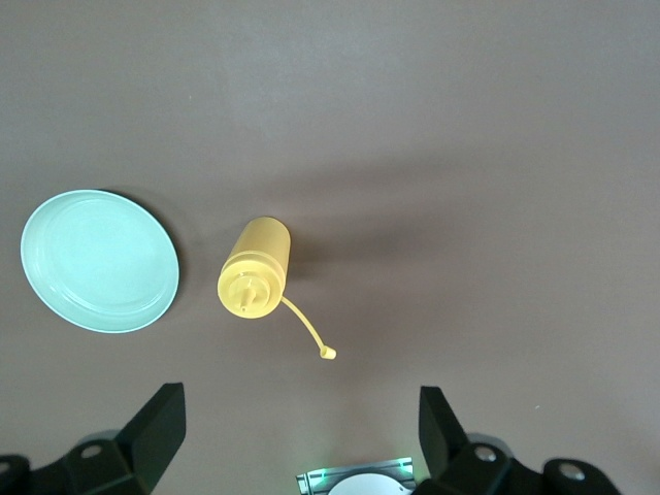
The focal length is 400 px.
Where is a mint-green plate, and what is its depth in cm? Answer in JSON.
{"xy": [99, 258], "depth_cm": 52.9}
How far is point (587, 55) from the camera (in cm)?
46.7
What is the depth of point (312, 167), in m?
0.502
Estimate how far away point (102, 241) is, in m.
0.521
